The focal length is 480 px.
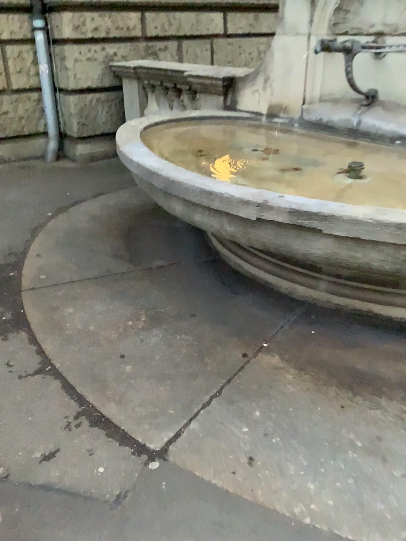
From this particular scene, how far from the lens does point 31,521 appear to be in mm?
1548

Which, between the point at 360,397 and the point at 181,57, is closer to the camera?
the point at 360,397

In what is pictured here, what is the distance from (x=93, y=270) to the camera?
3086 millimetres

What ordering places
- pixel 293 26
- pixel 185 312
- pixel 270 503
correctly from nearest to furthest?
1. pixel 270 503
2. pixel 185 312
3. pixel 293 26

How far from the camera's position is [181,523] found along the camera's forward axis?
1.54 meters

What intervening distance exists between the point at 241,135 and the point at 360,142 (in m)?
1.17

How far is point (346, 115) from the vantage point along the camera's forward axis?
3.07m

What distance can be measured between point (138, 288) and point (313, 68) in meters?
1.89

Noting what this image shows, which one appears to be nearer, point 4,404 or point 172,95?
point 4,404

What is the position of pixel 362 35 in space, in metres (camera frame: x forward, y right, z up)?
(2.92, 0.99, 1.46)

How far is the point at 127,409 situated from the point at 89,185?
10.5 feet

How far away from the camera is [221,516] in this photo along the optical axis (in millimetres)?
1560

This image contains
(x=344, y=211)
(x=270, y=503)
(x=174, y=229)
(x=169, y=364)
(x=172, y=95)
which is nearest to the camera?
(x=270, y=503)

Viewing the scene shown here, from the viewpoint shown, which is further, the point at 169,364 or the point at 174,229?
the point at 174,229

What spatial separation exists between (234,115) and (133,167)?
140cm

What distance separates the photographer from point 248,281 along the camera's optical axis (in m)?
2.92

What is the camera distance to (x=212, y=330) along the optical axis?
2480mm

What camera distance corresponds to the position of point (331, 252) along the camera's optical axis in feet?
6.24

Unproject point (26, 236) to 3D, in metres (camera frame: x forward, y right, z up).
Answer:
(3.61, -1.35, 0.26)

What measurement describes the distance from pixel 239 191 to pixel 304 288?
0.91 metres

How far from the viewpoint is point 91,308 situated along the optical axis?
2.68 m

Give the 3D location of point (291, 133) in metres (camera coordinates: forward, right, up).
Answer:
(3.42, 0.64, 0.99)

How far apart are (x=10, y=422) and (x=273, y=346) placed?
1.22 metres
